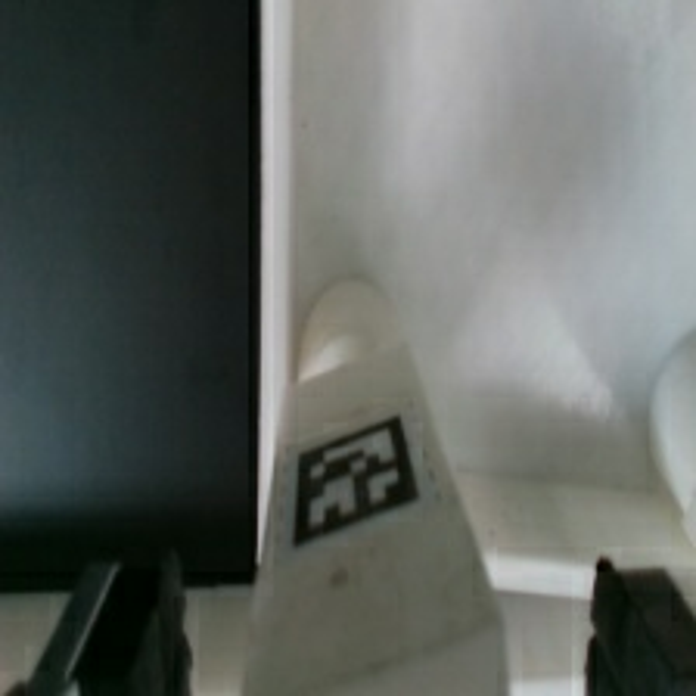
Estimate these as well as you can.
Please report the distance between the lens and pixel (508, 498).
1: 23.6 centimeters
2: 11.1 centimeters
3: 16.2 centimeters
3
Which of these two is further from the camera: pixel (32, 557), pixel (365, 421)?
1: pixel (32, 557)
2: pixel (365, 421)
1
Does the camera see pixel (504, 445) from a shorter distance than pixel (371, 368)?
1: Yes
2: No
2
Say whether pixel (321, 231) is located less than 20 centimeters from the camera that shot this.
1: Yes
2: No
1
Distance of pixel (32, 445) from camera < 8.6 centimeters?
1: No
2: Yes
1
